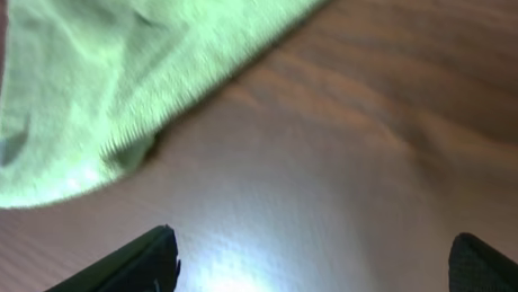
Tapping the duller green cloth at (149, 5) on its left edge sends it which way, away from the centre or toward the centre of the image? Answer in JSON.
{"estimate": "toward the centre"}
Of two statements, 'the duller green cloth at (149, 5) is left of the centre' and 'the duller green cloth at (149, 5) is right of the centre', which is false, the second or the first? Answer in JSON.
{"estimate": "the second"}
